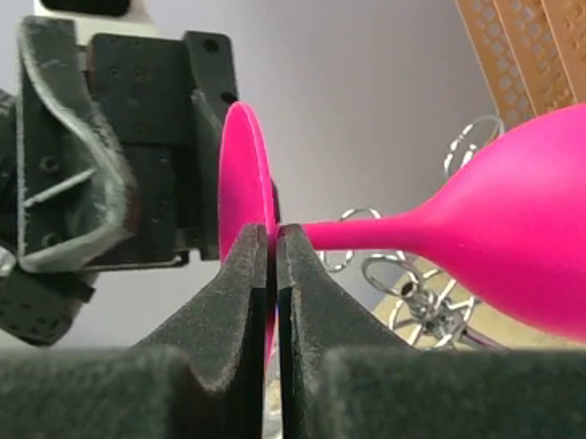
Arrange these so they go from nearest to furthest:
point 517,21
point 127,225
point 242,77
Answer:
point 127,225
point 517,21
point 242,77

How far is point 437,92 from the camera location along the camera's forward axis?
0.932 meters

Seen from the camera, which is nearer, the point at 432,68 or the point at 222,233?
the point at 222,233

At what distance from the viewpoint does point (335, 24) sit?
0.862 meters

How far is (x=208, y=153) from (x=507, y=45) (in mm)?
650

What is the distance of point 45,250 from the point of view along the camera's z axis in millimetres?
228

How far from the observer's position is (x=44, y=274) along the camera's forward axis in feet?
1.151

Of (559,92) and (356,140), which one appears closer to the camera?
(559,92)

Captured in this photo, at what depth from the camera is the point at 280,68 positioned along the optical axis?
856mm

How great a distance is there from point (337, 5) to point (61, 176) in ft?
2.279

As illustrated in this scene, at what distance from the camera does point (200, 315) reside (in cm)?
9.2

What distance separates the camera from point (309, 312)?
9.2 centimetres

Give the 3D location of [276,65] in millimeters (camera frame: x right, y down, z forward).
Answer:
(-23, -212, 854)

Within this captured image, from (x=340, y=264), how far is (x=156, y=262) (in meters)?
0.692

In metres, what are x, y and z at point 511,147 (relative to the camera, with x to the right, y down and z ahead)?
(0.064, -0.021, 0.186)

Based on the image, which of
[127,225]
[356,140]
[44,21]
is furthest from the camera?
[356,140]

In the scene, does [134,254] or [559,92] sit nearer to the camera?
[134,254]

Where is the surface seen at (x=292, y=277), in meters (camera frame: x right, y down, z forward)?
(0.000, 0.010, 0.108)

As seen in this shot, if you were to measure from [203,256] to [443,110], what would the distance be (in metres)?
0.753

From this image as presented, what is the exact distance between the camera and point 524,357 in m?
0.036

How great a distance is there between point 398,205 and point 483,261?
0.785 metres

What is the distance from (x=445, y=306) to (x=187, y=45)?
190mm

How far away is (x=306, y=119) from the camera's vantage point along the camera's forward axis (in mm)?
886
